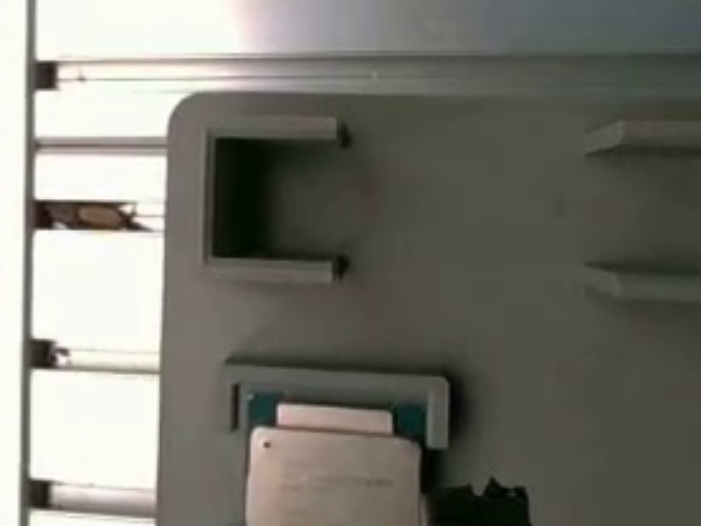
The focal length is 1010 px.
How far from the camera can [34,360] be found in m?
0.283

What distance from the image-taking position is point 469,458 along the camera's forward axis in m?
0.264

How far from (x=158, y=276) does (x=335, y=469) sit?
0.069m

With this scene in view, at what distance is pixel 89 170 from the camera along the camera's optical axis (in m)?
0.274

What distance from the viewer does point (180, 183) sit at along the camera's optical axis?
266mm

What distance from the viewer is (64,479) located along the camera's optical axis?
28.2 cm

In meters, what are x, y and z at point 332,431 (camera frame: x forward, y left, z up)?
(0.262, 0.005, -0.042)

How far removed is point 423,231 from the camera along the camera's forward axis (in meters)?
0.262

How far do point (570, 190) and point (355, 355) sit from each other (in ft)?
0.221

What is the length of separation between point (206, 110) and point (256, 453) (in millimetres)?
90

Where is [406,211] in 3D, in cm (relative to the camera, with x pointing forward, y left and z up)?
(26.3, -1.4, 1.4)

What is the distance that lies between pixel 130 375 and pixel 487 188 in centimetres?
10.8

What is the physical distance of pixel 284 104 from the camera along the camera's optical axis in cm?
26.5

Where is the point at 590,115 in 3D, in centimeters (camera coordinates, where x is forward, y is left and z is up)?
(25.5, -5.8, 3.7)

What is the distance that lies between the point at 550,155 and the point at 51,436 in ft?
0.508

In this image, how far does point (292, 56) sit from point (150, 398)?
0.101 m

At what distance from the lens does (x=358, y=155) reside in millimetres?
263

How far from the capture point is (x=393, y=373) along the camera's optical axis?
26.4cm
